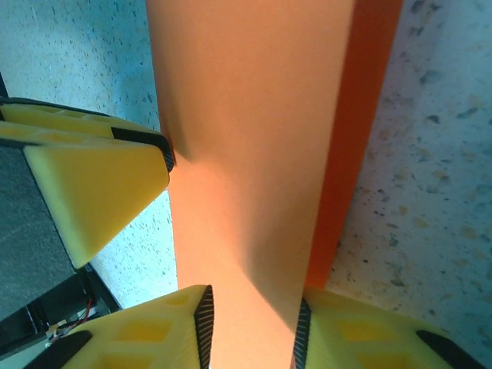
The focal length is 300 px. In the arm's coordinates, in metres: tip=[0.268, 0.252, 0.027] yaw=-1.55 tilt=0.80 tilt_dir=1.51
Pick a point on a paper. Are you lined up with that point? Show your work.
Paper: pixel (254, 154)
Where the gripper would land if lowered vertically: (266, 288)
Gap right in the image ≈ -0.005 m
Gap up in the image ≈ 0.044 m
Image right, in the arm's axes = (cos(yaw), sin(yaw)) = (cos(-1.55), sin(-1.55)) = (0.021, -1.000)
Image up, in the arm's axes = (-sin(yaw), cos(yaw)) = (1.000, 0.021)
Move = gap right × image right + gap up × image up = -0.005 × (0.021, -1.000) + 0.044 × (1.000, 0.021) = (0.044, 0.006) m
New position = tip + move = (0.268, 0.252) + (0.044, 0.006) = (0.312, 0.258) m
Distance to move = √(0.044² + 0.006²) = 0.044 m
Lined up (within 0.02 m)? 0.044 ≥ 0.02, so no
